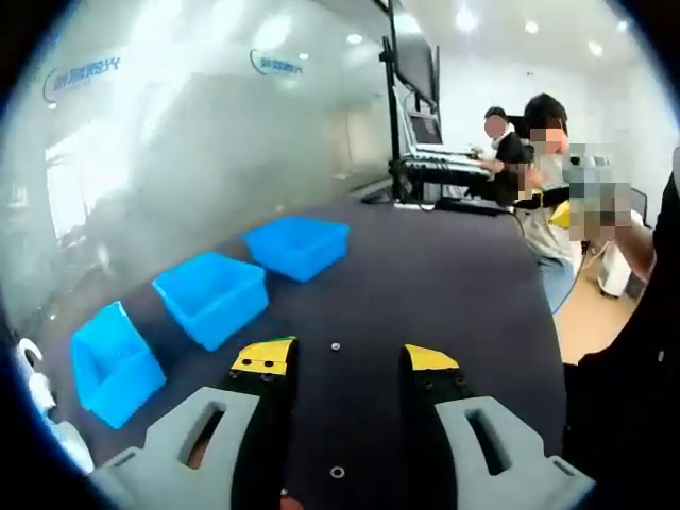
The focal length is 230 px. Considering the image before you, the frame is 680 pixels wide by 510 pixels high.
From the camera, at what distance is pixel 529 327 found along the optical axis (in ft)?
0.596

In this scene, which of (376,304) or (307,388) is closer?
(307,388)

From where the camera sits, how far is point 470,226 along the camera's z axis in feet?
1.559

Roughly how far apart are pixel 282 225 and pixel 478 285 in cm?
37.4

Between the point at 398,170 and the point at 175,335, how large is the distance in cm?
65.8

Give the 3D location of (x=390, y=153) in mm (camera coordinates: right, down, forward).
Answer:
(293, -618, 1398)

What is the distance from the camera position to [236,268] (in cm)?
29.4

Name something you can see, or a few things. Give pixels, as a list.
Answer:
- glass wall [191,138]

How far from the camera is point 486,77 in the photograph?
2050 millimetres

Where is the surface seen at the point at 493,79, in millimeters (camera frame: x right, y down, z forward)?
(2069, -2351, 1990)

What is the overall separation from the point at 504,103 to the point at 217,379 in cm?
368.4

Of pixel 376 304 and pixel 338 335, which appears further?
pixel 376 304

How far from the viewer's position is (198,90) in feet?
1.233

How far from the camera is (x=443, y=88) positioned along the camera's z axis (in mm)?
2602

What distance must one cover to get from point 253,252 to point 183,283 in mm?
145

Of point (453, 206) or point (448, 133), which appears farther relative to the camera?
point (448, 133)

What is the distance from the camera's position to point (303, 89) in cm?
67.6

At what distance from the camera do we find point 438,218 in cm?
54.3
